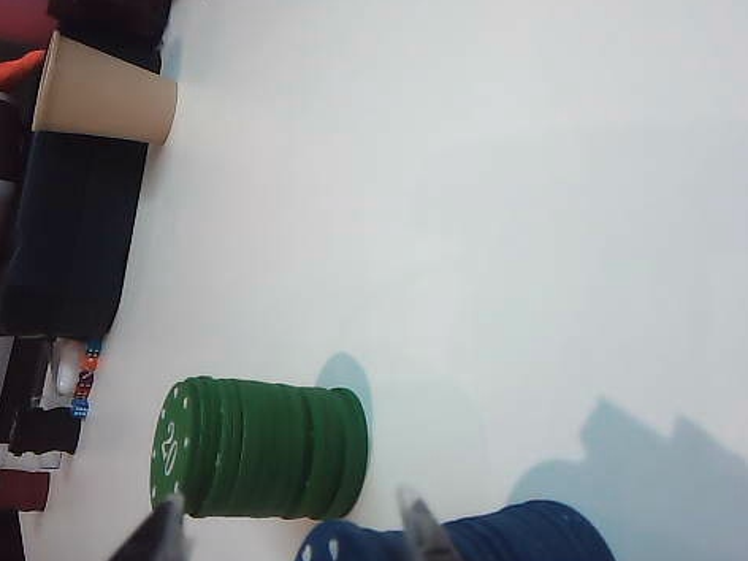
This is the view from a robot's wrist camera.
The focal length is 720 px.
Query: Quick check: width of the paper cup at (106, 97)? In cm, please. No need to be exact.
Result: 6
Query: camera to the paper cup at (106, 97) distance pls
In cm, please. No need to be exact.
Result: 52
